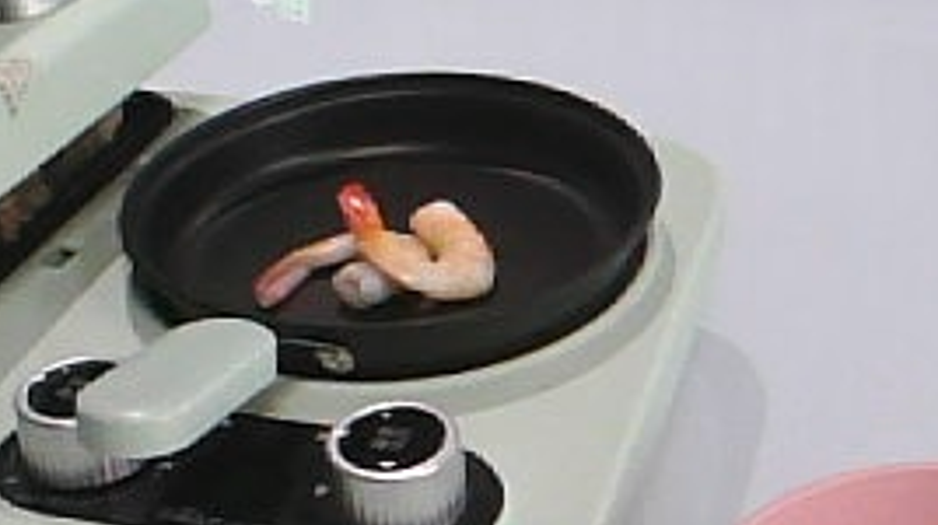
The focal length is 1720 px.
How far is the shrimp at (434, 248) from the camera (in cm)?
51.4
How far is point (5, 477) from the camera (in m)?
0.433
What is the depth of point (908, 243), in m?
0.635
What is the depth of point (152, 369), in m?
0.406
